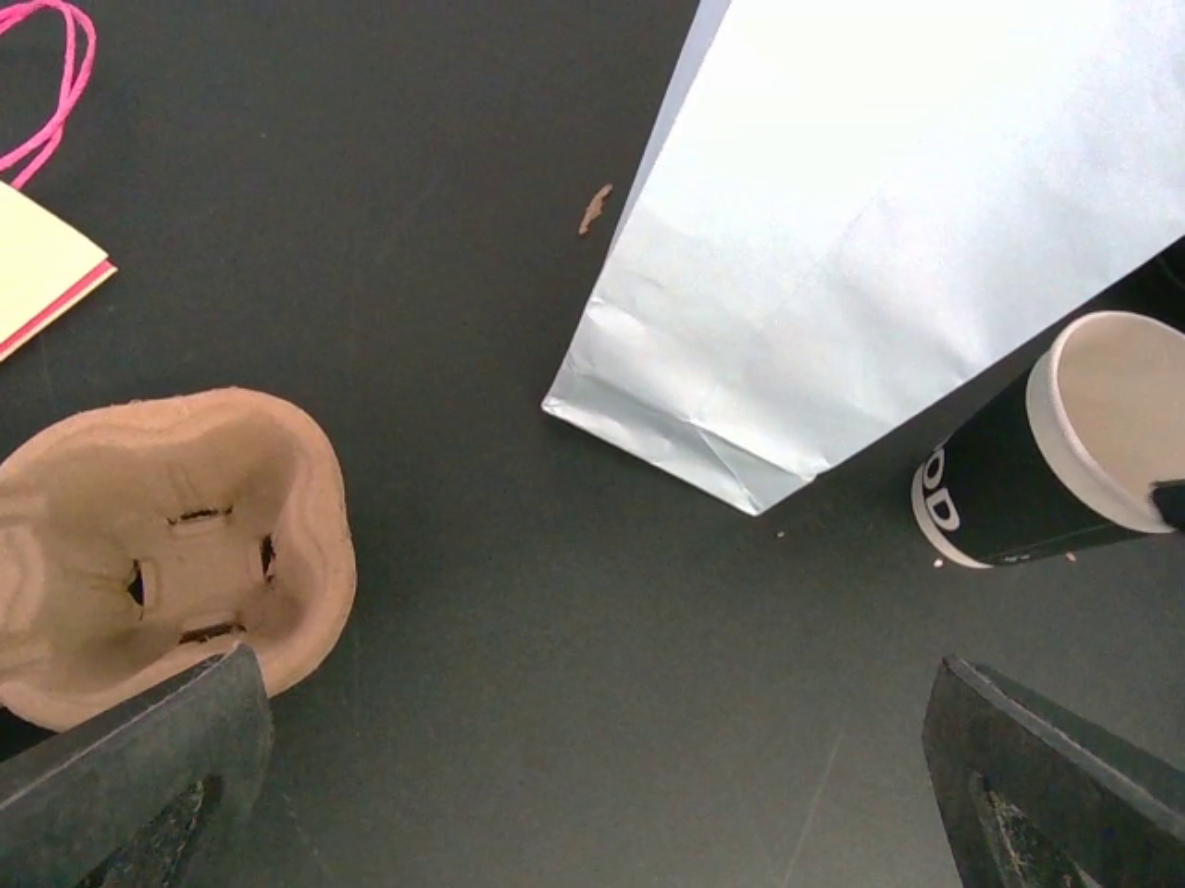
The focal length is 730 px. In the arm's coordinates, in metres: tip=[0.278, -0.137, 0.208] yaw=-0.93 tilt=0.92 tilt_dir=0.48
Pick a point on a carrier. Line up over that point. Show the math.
Carrier: pixel (149, 557)
Going straight down, the gripper lands at: (495, 767)
Gap right in the image ~ -0.130 m
Gap up in the image ~ 0.066 m
Image right, in the arm's axes = (cos(yaw), sin(yaw)) = (cos(-0.93), sin(-0.93)) = (0.598, -0.802)
Image up, in the arm's axes = (-sin(yaw), cos(yaw)) = (0.802, 0.598)
Move = gap right * image right + gap up * image up = -0.130 * (0.598, -0.802) + 0.066 * (0.802, 0.598) = (-0.025, 0.144) m
Goal = tip + move = (0.278, -0.137) + (-0.025, 0.144) = (0.253, 0.007) m
Length of the move = sqrt((-0.025)**2 + 0.144**2) = 0.146 m
Already lined up (within 0.02 m)? 0.146 >= 0.02, so no
